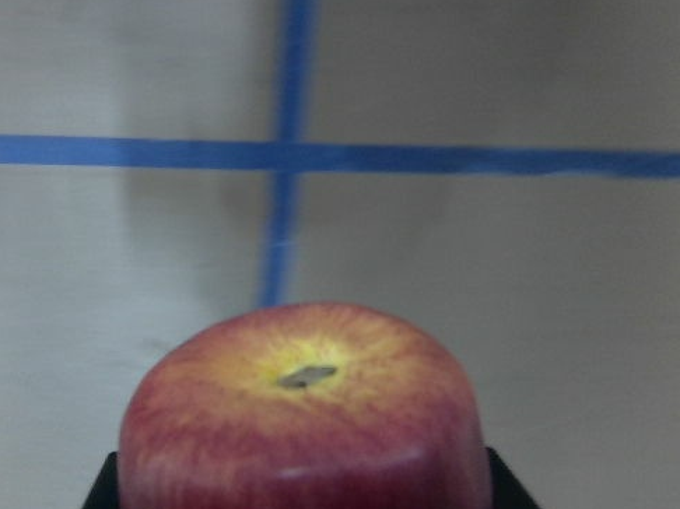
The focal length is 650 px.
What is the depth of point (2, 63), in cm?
20.1
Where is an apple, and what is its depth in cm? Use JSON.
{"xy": [304, 439], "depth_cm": 12.9}
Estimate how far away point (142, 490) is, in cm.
13.0
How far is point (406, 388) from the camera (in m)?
0.15
